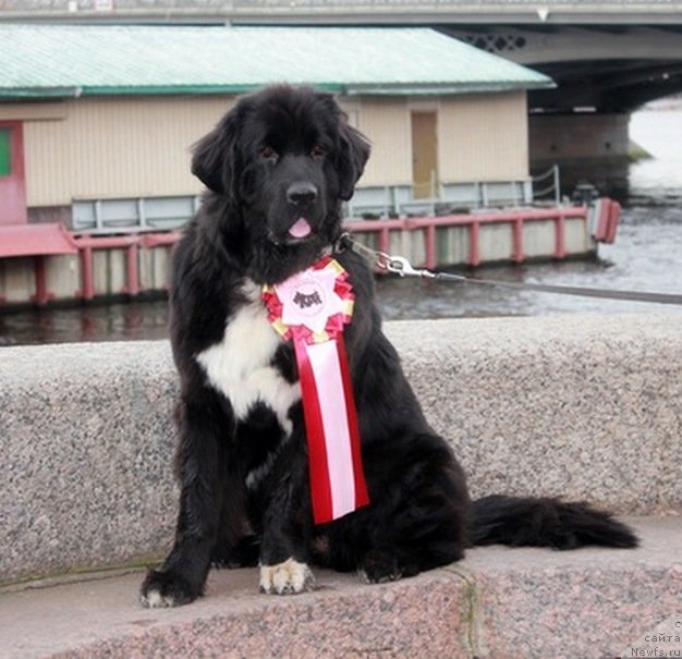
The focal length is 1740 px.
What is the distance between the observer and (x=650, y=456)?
20.5 ft

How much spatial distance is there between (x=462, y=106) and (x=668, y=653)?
4393 cm

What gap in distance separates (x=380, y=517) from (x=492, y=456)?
0.85m

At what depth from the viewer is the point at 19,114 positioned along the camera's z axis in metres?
40.3

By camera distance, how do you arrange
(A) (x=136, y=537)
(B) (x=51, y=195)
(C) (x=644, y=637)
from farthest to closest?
(B) (x=51, y=195)
(A) (x=136, y=537)
(C) (x=644, y=637)

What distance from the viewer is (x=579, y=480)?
620 cm

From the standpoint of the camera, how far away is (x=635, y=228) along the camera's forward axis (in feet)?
182

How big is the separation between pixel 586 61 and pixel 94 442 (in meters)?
71.7

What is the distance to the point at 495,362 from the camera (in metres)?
6.05

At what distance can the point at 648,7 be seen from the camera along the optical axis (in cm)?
6706

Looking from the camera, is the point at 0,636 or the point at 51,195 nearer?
the point at 0,636

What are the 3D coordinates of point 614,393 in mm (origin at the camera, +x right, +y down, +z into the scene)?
(976, 229, 6188)

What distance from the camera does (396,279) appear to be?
151 ft

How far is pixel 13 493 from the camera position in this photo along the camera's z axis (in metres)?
5.50

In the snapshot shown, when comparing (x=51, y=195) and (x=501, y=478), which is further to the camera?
(x=51, y=195)

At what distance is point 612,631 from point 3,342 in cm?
2992

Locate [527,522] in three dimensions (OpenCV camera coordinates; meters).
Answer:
(0.61, 0.63, 5.71)

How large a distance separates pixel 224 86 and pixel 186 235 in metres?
37.6

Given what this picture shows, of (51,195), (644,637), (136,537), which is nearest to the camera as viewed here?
(644,637)

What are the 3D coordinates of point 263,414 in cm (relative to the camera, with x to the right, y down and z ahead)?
(-23, 25, 513)

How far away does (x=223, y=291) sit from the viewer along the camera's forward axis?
5.18 m

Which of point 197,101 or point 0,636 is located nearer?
point 0,636

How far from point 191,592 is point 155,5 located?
6293 centimetres
